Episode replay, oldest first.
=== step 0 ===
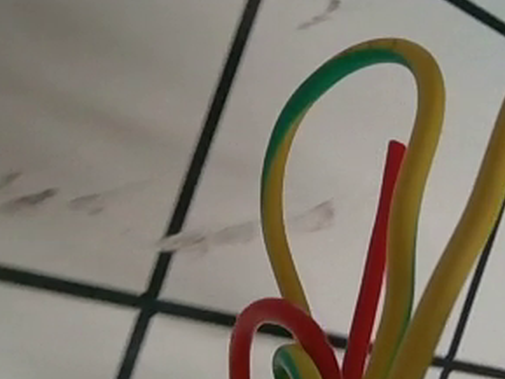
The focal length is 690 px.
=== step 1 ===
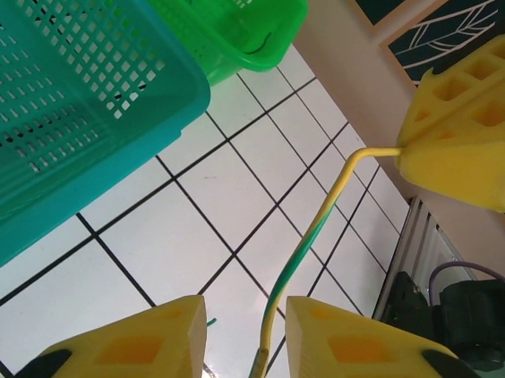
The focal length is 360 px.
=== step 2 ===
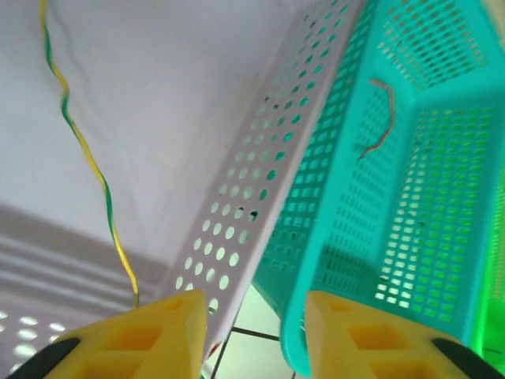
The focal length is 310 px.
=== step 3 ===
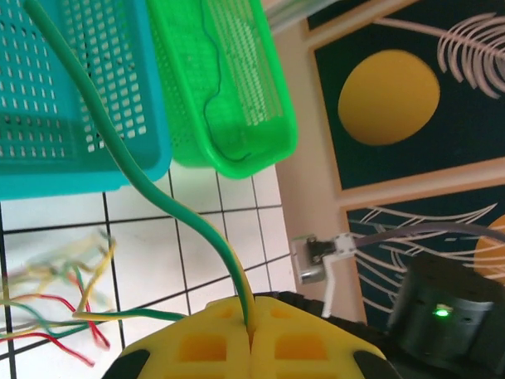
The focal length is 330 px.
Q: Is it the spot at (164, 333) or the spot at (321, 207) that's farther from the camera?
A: the spot at (321, 207)
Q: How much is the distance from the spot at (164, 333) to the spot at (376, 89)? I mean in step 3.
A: 0.662m
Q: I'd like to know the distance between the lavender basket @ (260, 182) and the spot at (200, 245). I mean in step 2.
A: 0.066m
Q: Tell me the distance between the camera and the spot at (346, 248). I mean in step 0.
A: 0.184m
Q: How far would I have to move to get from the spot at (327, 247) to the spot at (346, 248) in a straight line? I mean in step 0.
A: 0.006m
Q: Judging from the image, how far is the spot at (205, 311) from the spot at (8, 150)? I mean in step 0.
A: 0.059m
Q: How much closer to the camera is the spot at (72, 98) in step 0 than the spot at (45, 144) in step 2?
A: 0.040m
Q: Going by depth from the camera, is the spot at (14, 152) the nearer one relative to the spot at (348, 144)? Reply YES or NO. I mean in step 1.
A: YES
